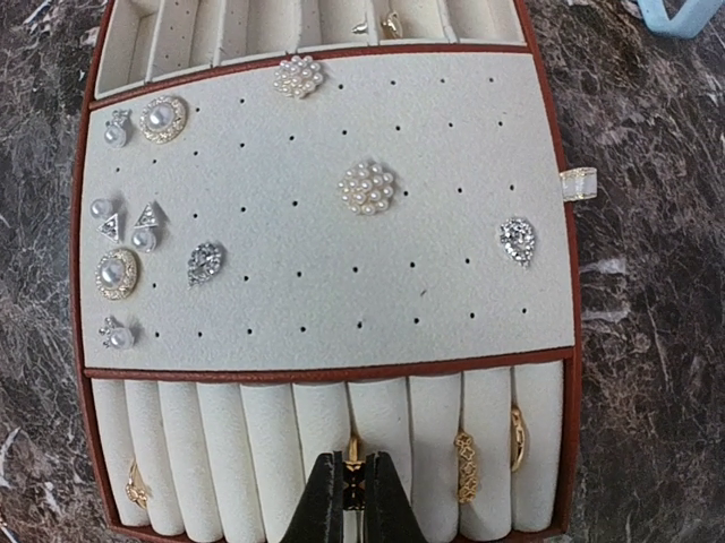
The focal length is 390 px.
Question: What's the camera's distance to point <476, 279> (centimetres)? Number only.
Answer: 9.6

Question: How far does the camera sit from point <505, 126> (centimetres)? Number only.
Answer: 9.7

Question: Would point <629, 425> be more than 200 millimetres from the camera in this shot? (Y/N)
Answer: N

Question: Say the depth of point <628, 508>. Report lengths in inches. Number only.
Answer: 4.4

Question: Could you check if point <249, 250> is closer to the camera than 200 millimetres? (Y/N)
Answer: Y

